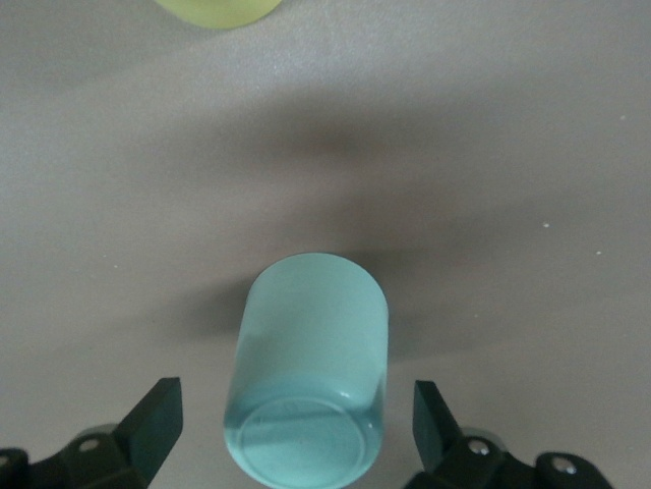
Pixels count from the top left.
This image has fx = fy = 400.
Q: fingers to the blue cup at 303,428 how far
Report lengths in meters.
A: 0.032
